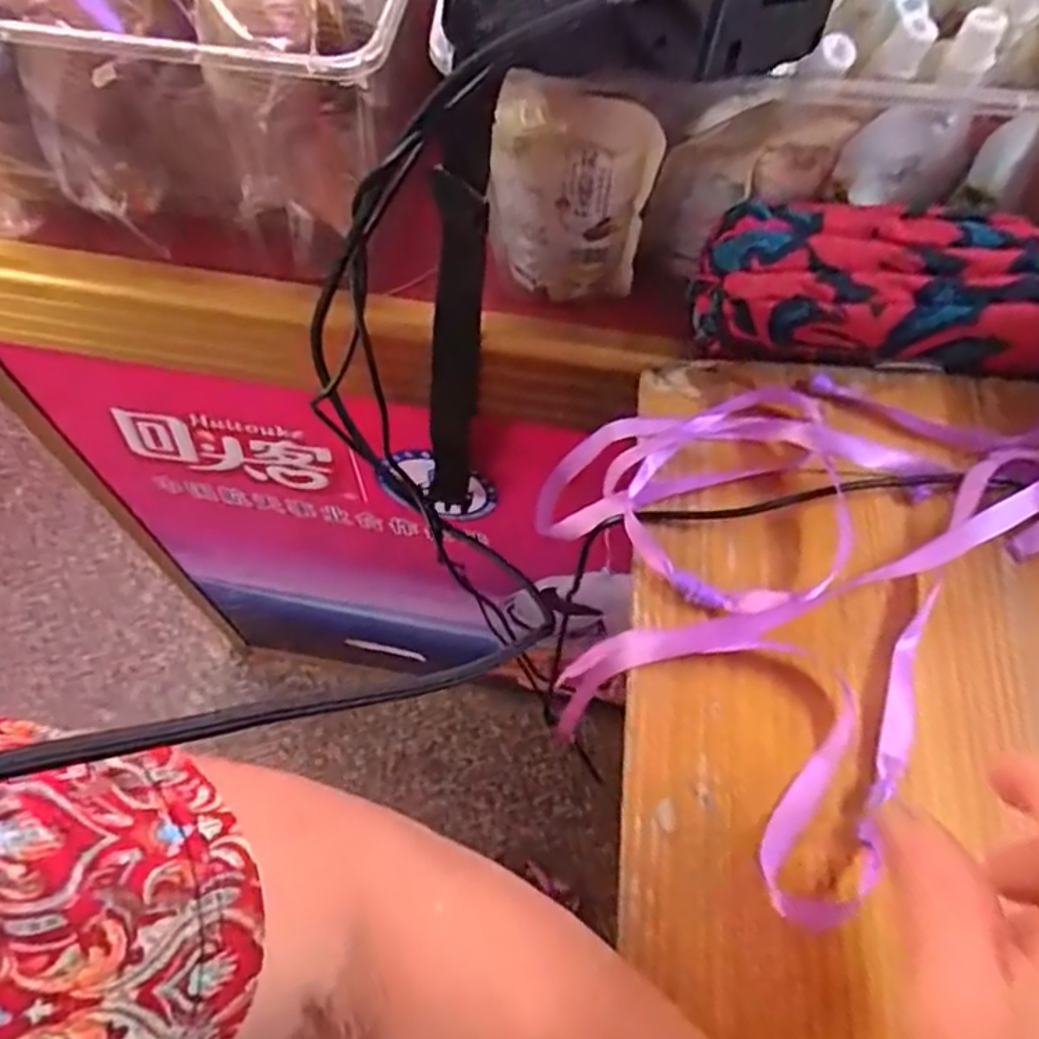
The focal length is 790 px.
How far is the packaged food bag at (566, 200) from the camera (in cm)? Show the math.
Edges: (571, 80), (571, 301)
True size: about 10.5 cm
Size in pixels = 301 - 80 = 221 px
Depth = focal length * true size / size in pixels = 790 * 10.5 / 221 = 37.5 cm
